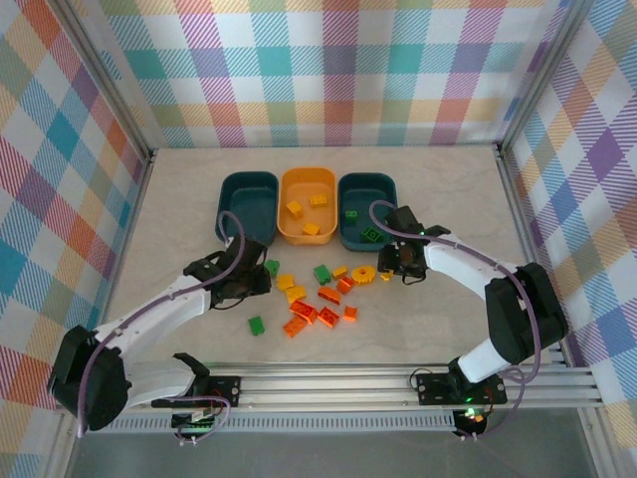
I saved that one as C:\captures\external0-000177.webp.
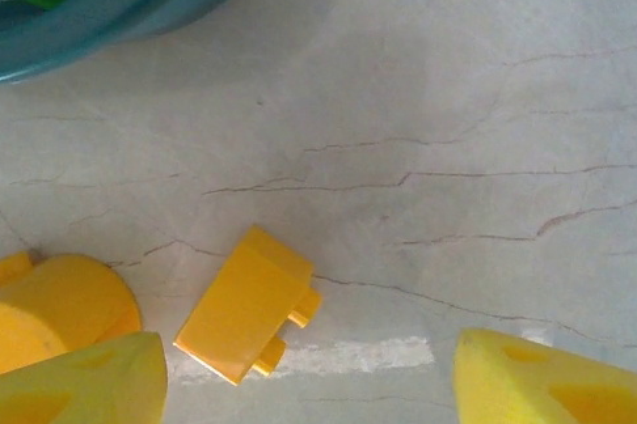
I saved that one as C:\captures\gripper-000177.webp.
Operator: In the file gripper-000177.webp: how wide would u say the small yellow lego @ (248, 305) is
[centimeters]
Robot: 1.9 cm
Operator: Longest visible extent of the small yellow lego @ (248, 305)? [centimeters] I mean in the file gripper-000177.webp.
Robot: 3.4 cm
